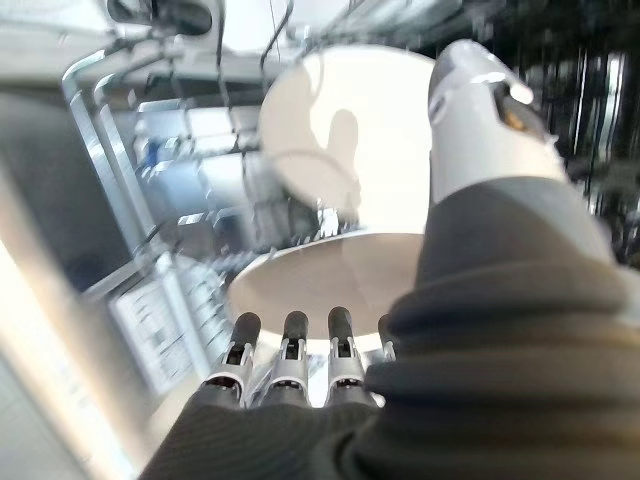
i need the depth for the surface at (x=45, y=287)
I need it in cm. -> 23.1
